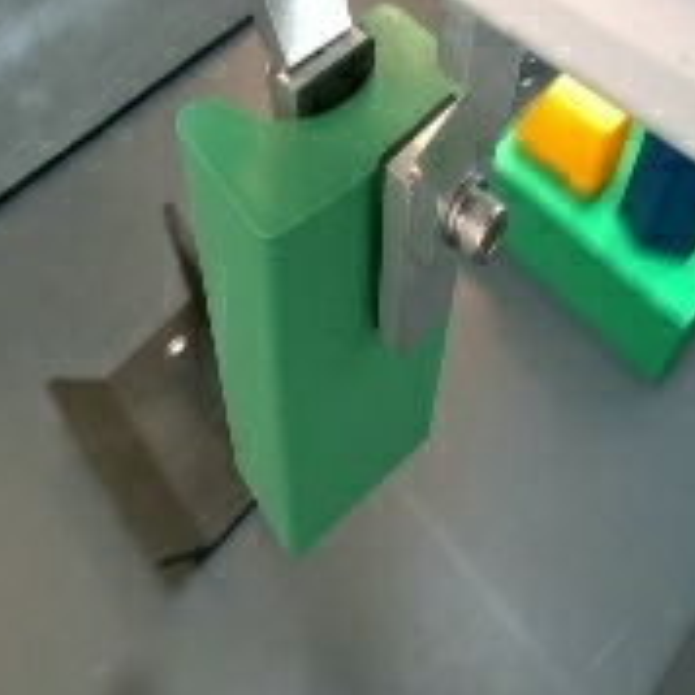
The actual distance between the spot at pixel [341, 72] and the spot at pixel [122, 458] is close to 271mm.
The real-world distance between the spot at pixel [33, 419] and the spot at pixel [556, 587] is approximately 336mm.
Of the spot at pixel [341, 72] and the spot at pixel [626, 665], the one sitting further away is the spot at pixel [626, 665].
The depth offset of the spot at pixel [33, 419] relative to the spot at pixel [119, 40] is -116mm.
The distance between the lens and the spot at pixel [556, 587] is 338mm.
